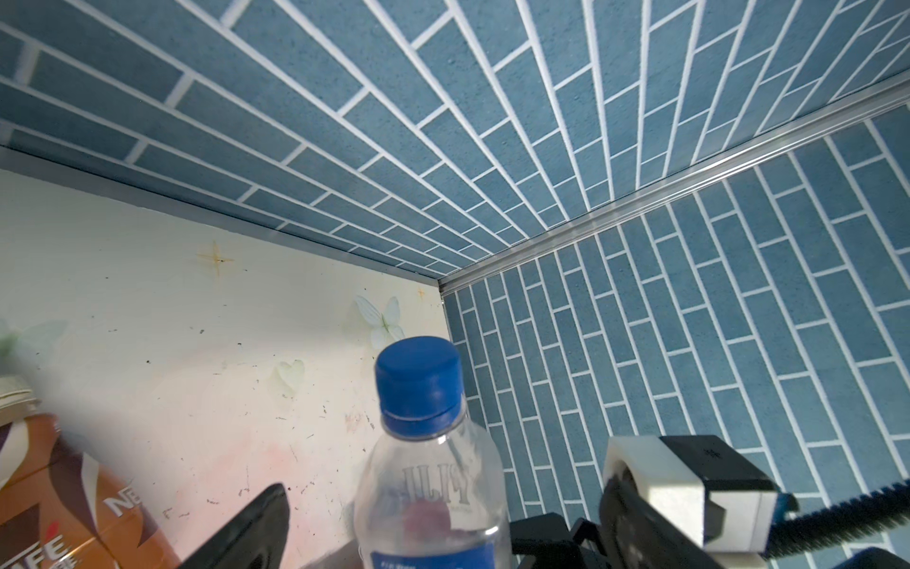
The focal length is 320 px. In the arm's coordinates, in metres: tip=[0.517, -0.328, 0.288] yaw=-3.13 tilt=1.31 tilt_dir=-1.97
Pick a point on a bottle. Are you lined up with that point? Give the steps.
Bottle: at (74, 518)
Spot straight below the gripper: (132, 530)
Offset right in the image ≈ -0.029 m
Offset up in the image ≈ 0.004 m
Image right, in the arm's axes = (cos(yaw), sin(yaw)) = (cos(-3.13), sin(-3.13)) = (-1.000, -0.012)
Image up, in the arm's axes = (-sin(yaw), cos(yaw)) = (0.012, -1.000)
Move = offset right × image right + offset up × image up = -0.029 × (-1.000, -0.012) + 0.004 × (0.012, -1.000) = (0.029, -0.004) m
Target = tip + move = (0.517, -0.328) + (0.029, -0.004) = (0.546, -0.332) m
Distance to move = √(0.029² + (-0.004)²) = 0.029 m
Lined up (within 0.02 m)? 0.029 ≥ 0.02, so no
